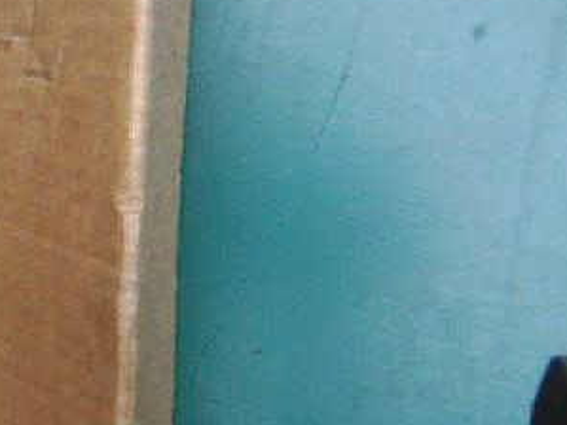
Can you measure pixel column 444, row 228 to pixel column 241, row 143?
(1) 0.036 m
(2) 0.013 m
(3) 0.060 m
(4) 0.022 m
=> 3
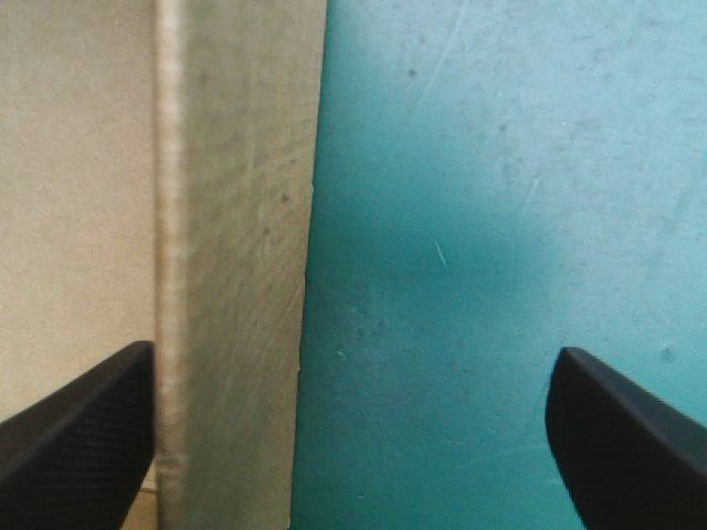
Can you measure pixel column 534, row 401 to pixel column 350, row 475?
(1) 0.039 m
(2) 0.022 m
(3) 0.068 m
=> 3
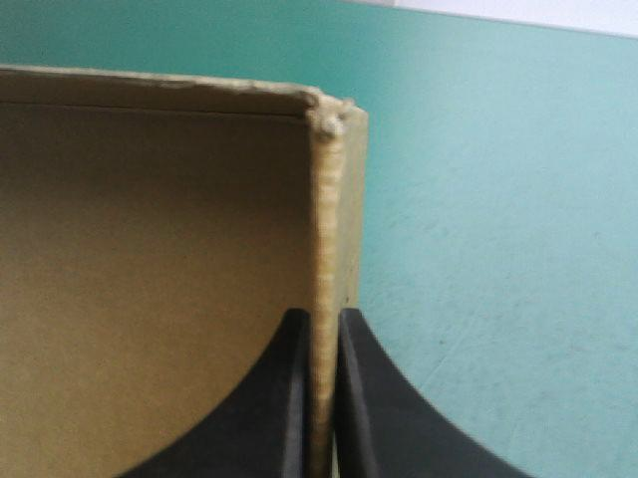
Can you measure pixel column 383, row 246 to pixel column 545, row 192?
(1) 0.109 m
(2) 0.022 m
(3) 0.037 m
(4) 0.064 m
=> 1
